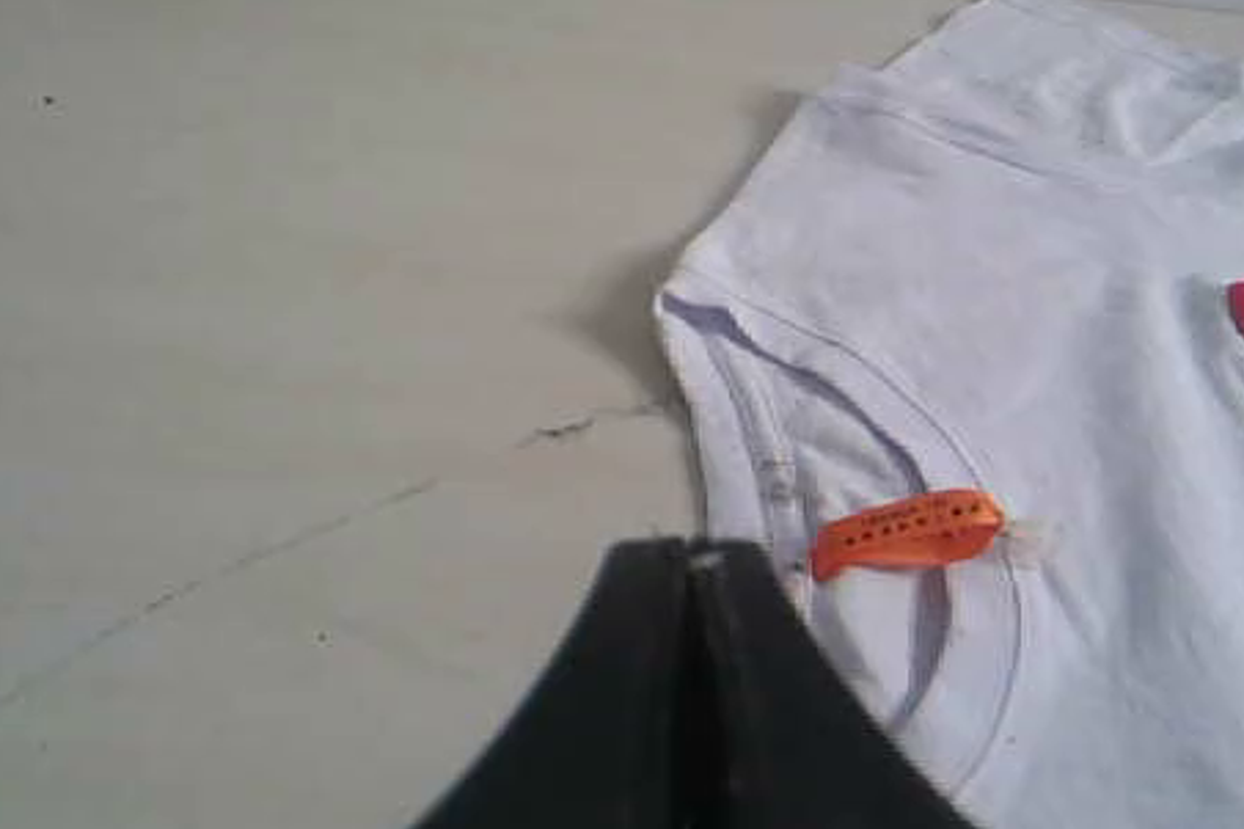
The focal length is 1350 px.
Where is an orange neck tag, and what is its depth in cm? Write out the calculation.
Pixel: (934, 530)
Opposite edges: (813, 546), (1004, 519)
Span in the image = sqrt((1004 - 813)^2 + (546 - 519)^2) = 193 px
Real span ≈ 4.9 cm
Depth = focal length * real span / span in the image = 1350 * 4.9 / 193 = 34.3 cm
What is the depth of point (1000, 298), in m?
0.46
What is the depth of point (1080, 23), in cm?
65.2
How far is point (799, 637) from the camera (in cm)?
9.7
